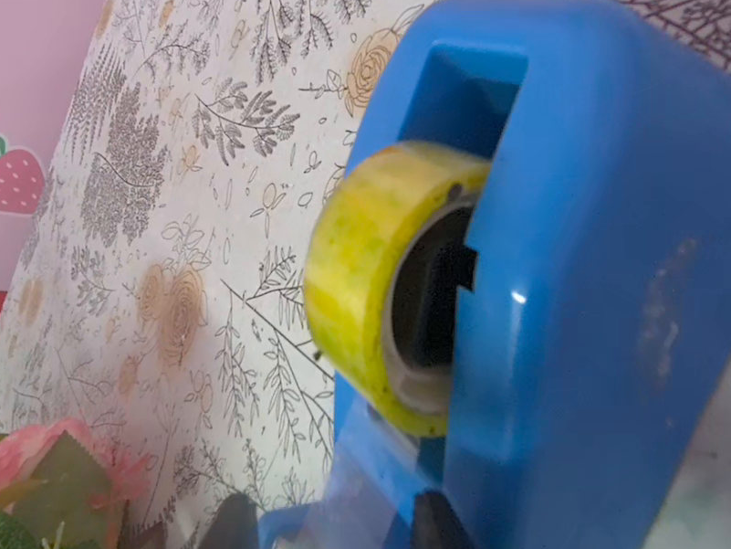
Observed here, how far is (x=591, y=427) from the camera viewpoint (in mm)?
96

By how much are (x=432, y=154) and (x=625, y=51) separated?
0.030 m

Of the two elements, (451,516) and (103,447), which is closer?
(451,516)

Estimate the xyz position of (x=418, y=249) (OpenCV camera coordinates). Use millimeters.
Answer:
(8, -4, 91)

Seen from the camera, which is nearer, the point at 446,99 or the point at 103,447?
the point at 446,99

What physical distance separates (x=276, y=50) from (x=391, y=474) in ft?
0.626

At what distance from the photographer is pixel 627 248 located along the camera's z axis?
87 millimetres

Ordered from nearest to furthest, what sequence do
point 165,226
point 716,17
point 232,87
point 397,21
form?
point 716,17 → point 397,21 → point 232,87 → point 165,226

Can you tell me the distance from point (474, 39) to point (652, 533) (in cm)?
8.5

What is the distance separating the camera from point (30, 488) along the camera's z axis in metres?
0.250

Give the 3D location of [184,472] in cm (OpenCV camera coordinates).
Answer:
(-7.2, 7.1, 25.0)

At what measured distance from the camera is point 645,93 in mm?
82

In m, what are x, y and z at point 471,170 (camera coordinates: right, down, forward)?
(0.015, -0.015, 0.091)

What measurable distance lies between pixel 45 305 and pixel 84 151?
0.115 m

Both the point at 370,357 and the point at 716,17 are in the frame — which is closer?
the point at 370,357

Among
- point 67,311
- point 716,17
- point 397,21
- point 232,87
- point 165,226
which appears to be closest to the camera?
point 716,17

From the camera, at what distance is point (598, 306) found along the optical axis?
3.47 inches

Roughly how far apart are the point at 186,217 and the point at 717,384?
0.789ft

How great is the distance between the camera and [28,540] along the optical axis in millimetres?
227

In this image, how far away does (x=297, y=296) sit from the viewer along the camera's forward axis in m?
0.213

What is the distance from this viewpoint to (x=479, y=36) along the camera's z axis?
0.098 m

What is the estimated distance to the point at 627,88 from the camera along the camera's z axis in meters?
0.081
